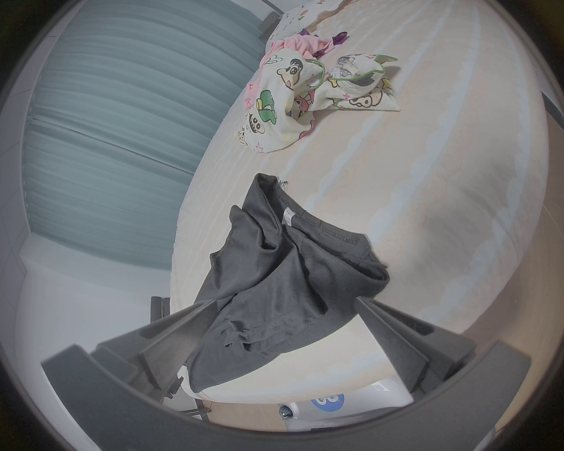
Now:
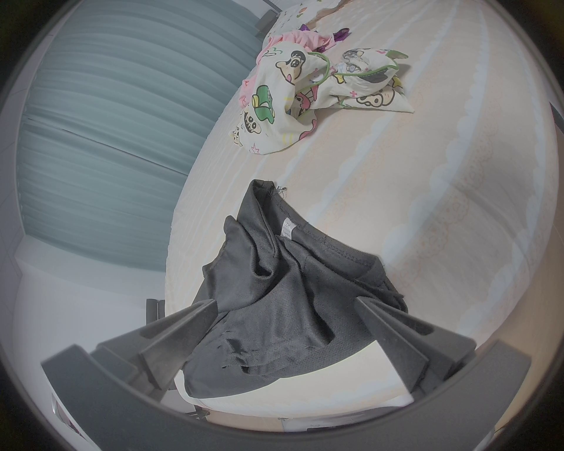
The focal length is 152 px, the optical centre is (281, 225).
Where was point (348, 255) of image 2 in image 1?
[339, 235]
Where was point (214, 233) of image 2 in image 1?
[221, 226]
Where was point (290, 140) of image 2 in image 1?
[291, 139]
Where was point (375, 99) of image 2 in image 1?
[365, 100]
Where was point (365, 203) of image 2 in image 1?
[354, 191]
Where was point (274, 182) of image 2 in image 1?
[276, 176]
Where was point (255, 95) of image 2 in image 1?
[258, 99]
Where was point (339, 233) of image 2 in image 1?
[332, 218]
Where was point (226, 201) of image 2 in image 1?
[231, 196]
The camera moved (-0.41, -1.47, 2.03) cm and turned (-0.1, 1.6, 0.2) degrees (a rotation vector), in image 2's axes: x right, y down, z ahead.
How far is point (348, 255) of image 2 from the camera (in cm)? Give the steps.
Match in image 1: (339, 235)
Lens distortion: small
Corrected for the turn = (339, 235) rotated by (0.1, -1.6, -0.2) degrees = (334, 234)
Disparity in y = 234 - 255 = -21 px
Pixels from centre = 234 - 225 = 9 px
Depth = (focal length × move down - pixels from centre × move ahead) / disparity = (152 × (-1.47) - 9 × 2.03) / (-21) = (-223.44 - 18.27) / (-21) = -241.71 / (-21) = 11.5 cm
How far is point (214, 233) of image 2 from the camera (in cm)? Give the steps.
Match in image 1: (221, 226)
Lens distortion: small
Corrected for the turn = (221, 226) rotated by (0.1, -1.6, -0.2) degrees = (216, 226)
Disparity in y = 226 - 233 = -7 px, too small to triangulate
Estimated depth ≈ 32.1 cm
